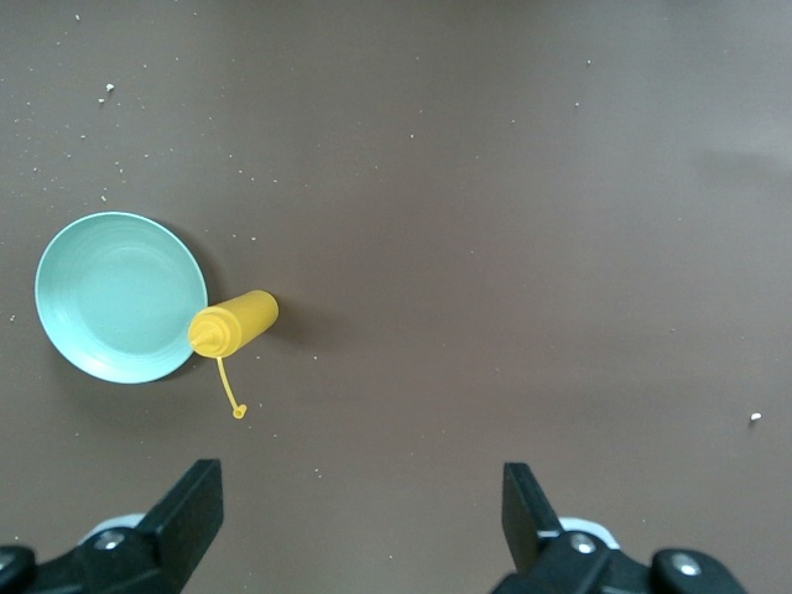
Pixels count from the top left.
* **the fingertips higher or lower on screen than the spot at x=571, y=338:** lower
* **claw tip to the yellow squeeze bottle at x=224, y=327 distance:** 29.9 centimeters
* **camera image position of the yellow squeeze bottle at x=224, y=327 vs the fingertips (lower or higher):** higher
